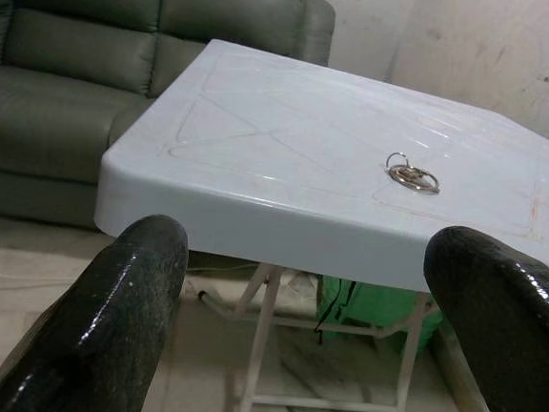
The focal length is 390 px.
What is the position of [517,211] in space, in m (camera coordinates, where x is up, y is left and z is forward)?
(-0.005, -0.224, 0.351)

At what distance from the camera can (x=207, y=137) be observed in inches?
12.58

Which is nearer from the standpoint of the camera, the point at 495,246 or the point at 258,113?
the point at 495,246

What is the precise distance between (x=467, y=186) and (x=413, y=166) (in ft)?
0.183

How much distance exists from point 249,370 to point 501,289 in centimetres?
76.9

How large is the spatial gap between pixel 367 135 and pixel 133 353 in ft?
1.409

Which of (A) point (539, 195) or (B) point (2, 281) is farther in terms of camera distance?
(B) point (2, 281)

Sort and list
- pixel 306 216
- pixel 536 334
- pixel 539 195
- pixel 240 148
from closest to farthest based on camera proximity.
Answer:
pixel 536 334 → pixel 306 216 → pixel 240 148 → pixel 539 195

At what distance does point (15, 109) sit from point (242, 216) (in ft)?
3.410

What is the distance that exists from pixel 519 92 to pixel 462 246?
1.227 meters

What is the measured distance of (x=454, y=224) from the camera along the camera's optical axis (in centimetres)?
28.6

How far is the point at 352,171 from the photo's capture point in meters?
0.335

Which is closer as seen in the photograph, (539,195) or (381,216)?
(381,216)

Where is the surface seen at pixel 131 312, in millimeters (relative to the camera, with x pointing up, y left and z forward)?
(-18, 24, 66)

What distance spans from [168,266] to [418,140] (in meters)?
0.477

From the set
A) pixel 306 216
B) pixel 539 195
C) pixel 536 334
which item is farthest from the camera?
pixel 539 195

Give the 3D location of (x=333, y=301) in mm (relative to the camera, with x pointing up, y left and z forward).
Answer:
(-278, -170, 1119)

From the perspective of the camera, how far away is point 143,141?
0.904ft

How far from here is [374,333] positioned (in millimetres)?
1095

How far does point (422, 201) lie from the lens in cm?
31.4

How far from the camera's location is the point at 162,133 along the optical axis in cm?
30.0

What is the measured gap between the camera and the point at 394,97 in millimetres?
762

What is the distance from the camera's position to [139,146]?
26.6cm
